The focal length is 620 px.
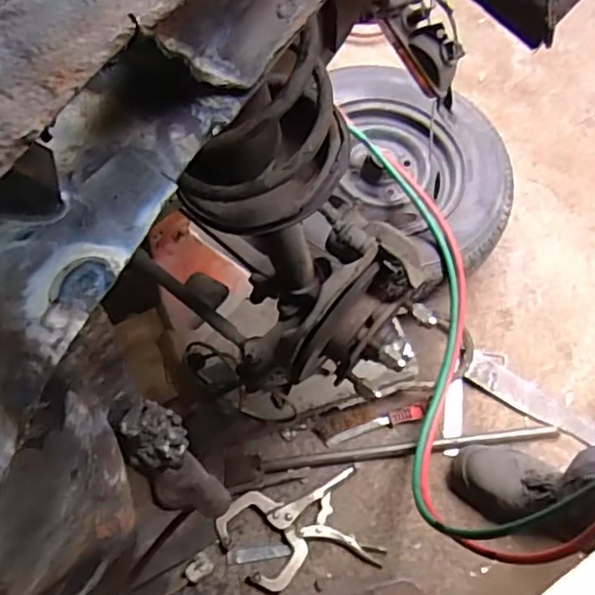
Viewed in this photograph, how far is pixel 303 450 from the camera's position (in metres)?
1.145

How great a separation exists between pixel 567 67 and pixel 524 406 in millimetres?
990

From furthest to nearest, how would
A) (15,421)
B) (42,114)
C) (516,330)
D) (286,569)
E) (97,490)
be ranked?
1. (516,330)
2. (286,569)
3. (97,490)
4. (15,421)
5. (42,114)

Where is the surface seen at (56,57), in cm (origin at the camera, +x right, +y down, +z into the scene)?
(-5.9, -5.9, 15.1)

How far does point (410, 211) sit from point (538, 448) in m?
0.522

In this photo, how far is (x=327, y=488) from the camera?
3.637 ft

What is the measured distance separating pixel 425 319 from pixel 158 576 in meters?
0.642

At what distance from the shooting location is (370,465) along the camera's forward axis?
115.0 centimetres

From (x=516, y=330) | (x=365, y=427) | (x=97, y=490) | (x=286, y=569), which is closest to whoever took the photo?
(x=97, y=490)

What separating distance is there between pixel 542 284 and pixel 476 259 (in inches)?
9.17

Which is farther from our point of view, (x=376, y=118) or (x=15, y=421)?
(x=376, y=118)

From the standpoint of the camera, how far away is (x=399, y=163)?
1.295 metres

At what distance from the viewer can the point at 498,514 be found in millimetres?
1087

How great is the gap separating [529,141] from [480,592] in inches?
41.29

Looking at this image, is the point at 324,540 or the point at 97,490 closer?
the point at 97,490

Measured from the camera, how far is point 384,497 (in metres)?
1.128

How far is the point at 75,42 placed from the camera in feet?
0.501

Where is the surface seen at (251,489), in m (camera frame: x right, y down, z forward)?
(-0.081, 0.343, 1.103)

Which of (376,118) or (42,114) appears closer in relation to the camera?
(42,114)

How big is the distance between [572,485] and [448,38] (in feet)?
2.275

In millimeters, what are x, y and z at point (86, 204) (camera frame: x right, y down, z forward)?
(-67, -29, 195)

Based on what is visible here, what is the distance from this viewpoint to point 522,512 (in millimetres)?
1065

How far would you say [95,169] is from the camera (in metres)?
0.200
